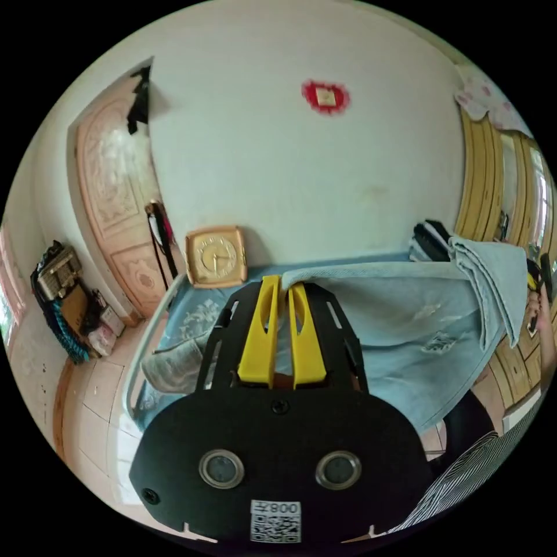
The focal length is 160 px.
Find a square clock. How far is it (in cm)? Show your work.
Pixel: (216, 257)
Edges: (212, 226), (218, 288)
Size in the image = √((218 - 212)² + (288 - 226)²) = 62 px
True size ≈ 44.0 cm
Distance from the camera = focal length × true size / size in the image = 160 × 44.0 / 62 = 113.5 cm
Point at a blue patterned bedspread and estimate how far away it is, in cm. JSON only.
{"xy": [191, 317], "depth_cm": 92.4}
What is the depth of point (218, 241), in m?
1.089
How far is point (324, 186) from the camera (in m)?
0.998
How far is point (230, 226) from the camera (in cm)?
104.8
